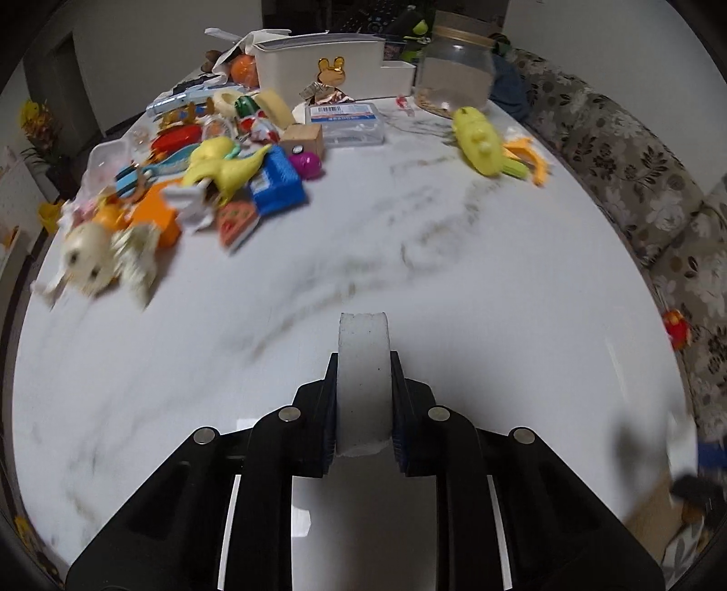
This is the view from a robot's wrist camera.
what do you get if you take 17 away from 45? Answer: 45 minus 17 is 28.
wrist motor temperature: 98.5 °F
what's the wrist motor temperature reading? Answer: the wrist motor is reading 98.5 °F.
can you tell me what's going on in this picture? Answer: a black gripper is holding a white piece over a marble-patterned table, with a pile of colourful toys, a white box and a clear jar toward the far side.
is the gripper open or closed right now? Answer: it's closed around a white block-like piece.
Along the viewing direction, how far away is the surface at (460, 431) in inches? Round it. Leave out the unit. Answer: 3
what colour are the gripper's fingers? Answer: black
